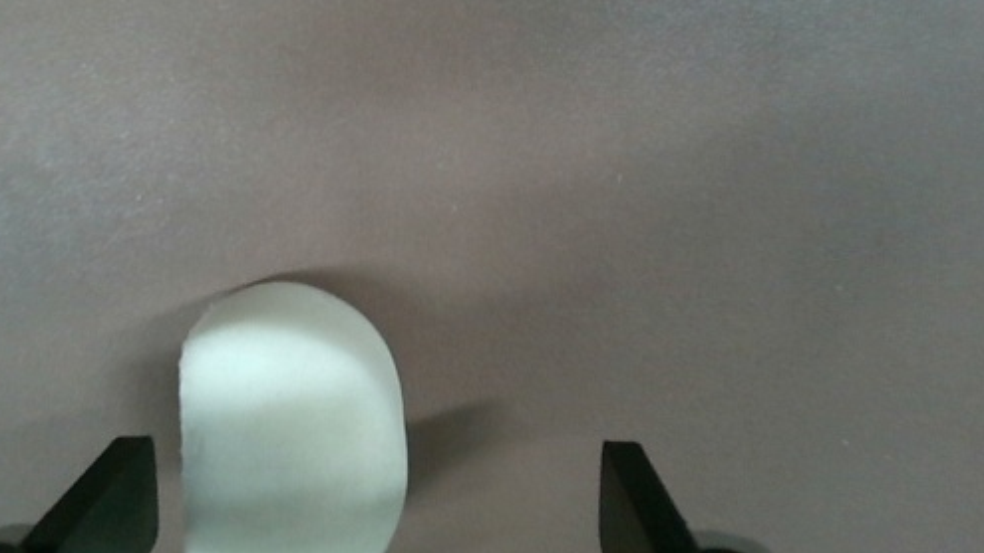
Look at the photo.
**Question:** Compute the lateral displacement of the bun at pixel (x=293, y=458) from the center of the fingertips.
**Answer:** Roughly 1.5 cm to the left for the bun at pixel (x=293, y=458).

